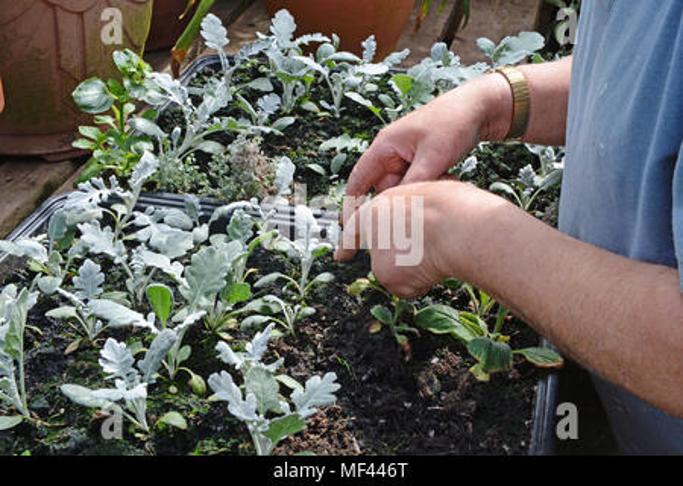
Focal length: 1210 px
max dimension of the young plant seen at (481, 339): 0.125 m.
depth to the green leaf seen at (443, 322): 1.007 m.
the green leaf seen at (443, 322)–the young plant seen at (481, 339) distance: 0.048 m.
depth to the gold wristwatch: 1.075 m.
